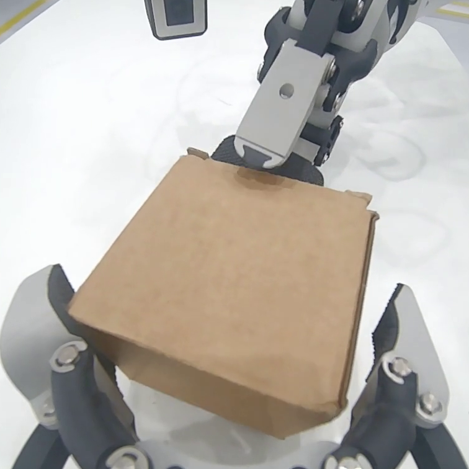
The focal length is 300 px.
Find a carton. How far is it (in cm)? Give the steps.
Position in the image: (235, 288)
Edge pixels: (97, 265), (358, 324)
Apparent size = √((358 − 97)² + (324 − 265)²) = 268 px
True size ≈ 8.5 cm
Depth = focal length × true size / apparent size = 300 × 8.5 / 268 = 9.5 cm
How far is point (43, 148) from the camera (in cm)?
24.0
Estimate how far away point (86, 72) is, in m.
0.307
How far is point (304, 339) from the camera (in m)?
0.087
